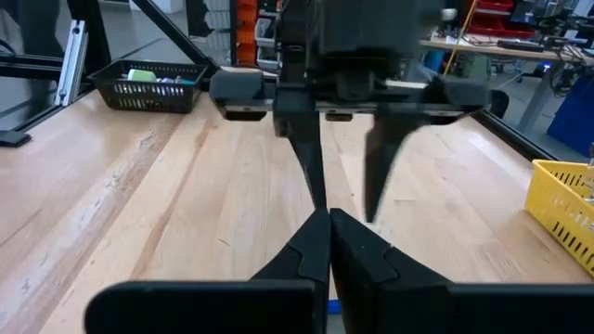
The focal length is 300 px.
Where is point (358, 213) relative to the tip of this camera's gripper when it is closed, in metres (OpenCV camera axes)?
(0.051, 0.031, 0.208)

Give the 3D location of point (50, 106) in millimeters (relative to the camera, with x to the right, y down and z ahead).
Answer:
(-387, -93, 461)

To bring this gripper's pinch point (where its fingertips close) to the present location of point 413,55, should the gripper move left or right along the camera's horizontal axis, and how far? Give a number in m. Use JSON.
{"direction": "right", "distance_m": 0.044}

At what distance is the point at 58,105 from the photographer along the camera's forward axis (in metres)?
0.468

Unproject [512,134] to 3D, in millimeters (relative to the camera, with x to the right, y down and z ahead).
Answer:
(356, -53, 499)

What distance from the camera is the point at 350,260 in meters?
0.074

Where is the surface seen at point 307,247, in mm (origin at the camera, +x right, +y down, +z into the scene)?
(2, 20, 73)

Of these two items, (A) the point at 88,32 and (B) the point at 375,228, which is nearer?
(B) the point at 375,228

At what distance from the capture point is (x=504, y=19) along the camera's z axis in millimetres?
3308

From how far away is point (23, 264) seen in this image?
23.1 centimetres

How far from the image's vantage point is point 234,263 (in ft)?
0.820

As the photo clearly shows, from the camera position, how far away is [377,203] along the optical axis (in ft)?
0.672

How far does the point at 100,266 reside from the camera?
0.236 m

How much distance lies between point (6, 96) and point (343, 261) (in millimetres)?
653

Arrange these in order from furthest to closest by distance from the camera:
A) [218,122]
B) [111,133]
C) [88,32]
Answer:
[88,32], [218,122], [111,133]

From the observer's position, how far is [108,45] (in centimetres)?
54.7

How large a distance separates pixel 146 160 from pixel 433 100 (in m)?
0.326

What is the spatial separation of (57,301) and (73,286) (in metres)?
0.013

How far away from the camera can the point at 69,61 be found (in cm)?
48.8

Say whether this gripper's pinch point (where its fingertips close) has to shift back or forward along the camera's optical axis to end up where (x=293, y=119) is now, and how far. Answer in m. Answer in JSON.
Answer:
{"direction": "forward", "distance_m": 0.077}

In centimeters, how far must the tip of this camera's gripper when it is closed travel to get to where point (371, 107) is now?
11.6

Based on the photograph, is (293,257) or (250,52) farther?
(250,52)

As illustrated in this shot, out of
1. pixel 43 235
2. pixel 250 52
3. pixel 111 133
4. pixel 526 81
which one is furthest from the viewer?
pixel 526 81

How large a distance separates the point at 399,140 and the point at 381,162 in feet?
0.060

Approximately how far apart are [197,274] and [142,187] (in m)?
0.135

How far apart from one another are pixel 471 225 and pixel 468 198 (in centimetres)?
5.3

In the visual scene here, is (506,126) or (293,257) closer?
(293,257)
